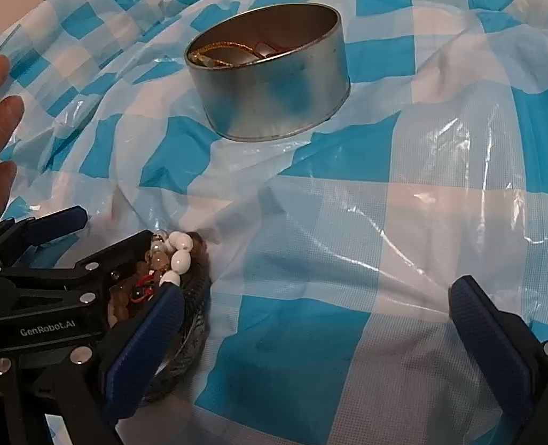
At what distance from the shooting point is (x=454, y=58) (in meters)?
0.140

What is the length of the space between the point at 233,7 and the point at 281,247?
13.17 inches

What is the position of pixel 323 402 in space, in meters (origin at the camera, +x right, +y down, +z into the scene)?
(0.013, 0.055, 0.088)

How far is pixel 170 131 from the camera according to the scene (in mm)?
216

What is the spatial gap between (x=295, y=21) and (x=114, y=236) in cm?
19.3

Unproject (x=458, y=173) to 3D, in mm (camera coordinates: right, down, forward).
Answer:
(66, -17, 105)

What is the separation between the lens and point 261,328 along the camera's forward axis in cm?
12.0

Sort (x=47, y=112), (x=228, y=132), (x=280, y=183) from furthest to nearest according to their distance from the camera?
(x=47, y=112) → (x=228, y=132) → (x=280, y=183)

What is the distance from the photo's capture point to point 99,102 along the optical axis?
0.301 metres

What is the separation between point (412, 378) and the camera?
0.274 feet

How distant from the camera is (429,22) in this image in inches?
8.01

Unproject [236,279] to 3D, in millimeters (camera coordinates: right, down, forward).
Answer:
(-16, 24, 138)

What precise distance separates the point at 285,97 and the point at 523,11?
0.205m

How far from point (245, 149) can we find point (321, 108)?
4.9 cm

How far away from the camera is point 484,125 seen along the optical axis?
0.103 meters

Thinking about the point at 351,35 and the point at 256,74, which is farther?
the point at 351,35

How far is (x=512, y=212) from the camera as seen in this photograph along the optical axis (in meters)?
0.090

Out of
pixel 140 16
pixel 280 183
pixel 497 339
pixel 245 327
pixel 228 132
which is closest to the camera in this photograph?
pixel 497 339

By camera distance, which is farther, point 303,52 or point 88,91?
point 88,91

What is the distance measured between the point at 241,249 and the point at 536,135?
13.3 cm

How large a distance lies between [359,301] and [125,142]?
0.210 m

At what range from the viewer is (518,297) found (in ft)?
0.258

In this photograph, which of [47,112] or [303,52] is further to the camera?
[47,112]
